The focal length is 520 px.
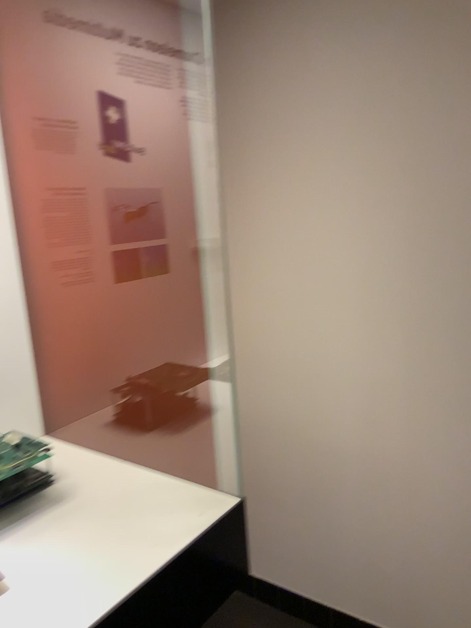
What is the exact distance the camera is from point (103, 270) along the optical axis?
1410 millimetres

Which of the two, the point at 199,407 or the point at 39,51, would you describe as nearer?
the point at 39,51

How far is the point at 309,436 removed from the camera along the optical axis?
5.43 feet

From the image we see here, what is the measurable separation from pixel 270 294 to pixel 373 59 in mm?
712

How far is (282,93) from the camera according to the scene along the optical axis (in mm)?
1480

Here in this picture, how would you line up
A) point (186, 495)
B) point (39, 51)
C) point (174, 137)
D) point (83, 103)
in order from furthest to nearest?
point (174, 137) → point (83, 103) → point (39, 51) → point (186, 495)

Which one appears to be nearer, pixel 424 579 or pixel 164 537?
pixel 164 537

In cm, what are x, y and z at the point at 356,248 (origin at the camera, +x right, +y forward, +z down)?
(34, 144, -16)

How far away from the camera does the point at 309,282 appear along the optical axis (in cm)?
155

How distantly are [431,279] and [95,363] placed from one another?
0.92 metres

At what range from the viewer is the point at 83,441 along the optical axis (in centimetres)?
129

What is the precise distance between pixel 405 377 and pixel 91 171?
1.00m

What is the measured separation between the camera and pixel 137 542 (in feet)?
2.60

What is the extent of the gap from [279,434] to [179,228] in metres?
0.75

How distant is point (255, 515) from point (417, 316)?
952 millimetres

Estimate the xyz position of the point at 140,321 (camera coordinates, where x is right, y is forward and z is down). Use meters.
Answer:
(-0.29, 1.58, 0.04)

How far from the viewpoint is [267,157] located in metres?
1.55

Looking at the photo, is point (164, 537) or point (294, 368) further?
point (294, 368)

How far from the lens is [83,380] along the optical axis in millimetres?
1370

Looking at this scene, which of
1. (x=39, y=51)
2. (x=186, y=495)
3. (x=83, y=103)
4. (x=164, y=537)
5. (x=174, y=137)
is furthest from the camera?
(x=174, y=137)

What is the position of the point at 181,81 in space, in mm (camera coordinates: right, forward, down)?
(-160, 1570, -683)

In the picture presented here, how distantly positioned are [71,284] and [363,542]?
3.83ft

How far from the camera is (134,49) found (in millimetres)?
1410
